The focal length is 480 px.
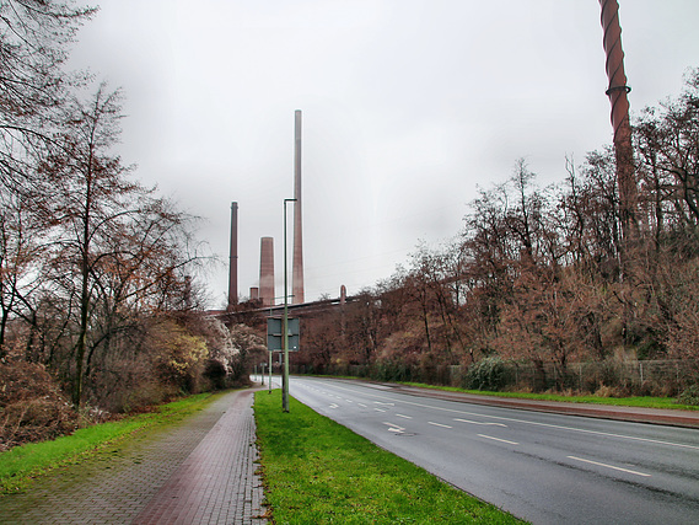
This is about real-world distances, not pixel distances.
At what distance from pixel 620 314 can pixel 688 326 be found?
839cm

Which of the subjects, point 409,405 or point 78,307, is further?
point 409,405

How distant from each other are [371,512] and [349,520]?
471 millimetres

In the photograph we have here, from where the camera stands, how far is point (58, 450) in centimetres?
1006

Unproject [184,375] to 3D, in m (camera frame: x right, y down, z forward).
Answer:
(-11.54, 7.91, 33.66)

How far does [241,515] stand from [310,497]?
1034mm

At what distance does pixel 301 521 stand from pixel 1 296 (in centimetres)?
1317

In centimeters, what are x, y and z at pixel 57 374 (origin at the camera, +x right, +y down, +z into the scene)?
(-906, 346, 1480)

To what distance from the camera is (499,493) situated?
24.8 feet

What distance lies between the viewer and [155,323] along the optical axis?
19484 mm

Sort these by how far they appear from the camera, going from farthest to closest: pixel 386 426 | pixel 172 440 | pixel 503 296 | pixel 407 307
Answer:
pixel 407 307 > pixel 503 296 > pixel 386 426 > pixel 172 440

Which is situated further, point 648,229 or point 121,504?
point 648,229

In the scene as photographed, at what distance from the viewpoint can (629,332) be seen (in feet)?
94.1

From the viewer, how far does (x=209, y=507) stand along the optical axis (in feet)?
20.8

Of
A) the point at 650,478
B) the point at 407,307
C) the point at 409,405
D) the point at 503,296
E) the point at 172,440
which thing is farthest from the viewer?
the point at 407,307

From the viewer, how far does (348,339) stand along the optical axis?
7283 cm

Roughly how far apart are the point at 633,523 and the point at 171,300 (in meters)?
23.1

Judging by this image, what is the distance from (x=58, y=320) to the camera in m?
16.5

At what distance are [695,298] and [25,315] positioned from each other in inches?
925

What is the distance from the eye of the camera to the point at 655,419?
15427 mm

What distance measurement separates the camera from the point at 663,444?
1156cm

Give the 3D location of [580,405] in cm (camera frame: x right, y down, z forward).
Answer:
(1016, 628, 2160)

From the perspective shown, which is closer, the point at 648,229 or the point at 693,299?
the point at 693,299
